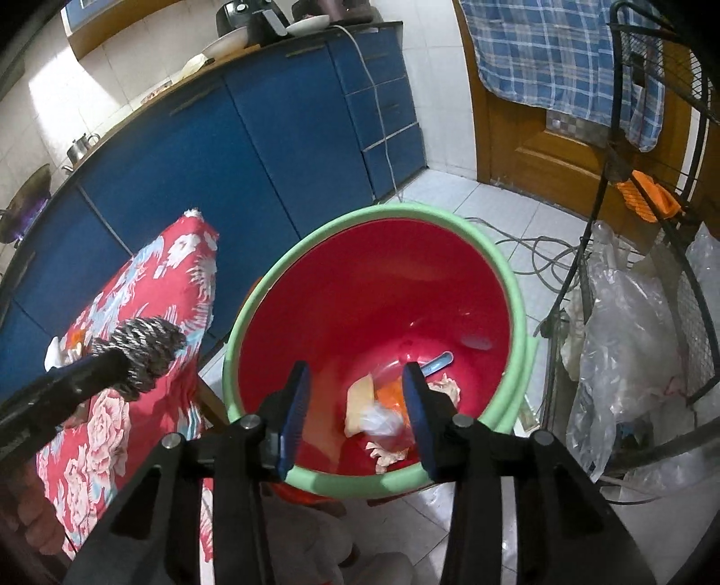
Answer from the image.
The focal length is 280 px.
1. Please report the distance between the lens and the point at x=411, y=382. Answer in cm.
10.4 cm.
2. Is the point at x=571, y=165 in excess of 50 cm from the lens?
Yes.
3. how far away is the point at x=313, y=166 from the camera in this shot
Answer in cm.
85.1 cm.
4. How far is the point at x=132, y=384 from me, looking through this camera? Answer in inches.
4.6 in.
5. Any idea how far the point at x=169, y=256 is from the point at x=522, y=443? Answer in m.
0.400 m.
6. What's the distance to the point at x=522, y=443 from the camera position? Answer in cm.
6.6 cm.
